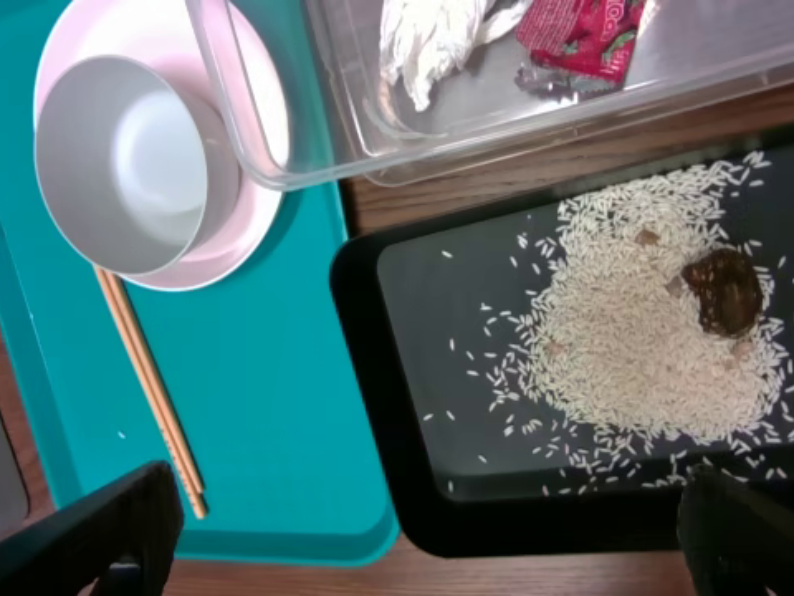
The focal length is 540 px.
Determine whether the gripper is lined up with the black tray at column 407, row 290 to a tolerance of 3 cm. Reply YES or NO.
NO.
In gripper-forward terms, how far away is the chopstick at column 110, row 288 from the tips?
27.1 cm.
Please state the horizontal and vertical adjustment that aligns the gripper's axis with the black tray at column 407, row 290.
Move the gripper 1.3 cm left and 5.7 cm down.
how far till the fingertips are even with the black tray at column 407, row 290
About 21.6 cm along the axis.
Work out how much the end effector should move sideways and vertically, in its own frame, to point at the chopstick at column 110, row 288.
The alignment correction needed for the chopstick at column 110, row 288 in the end effector's frame is 22.6 cm left and 8.1 cm down.
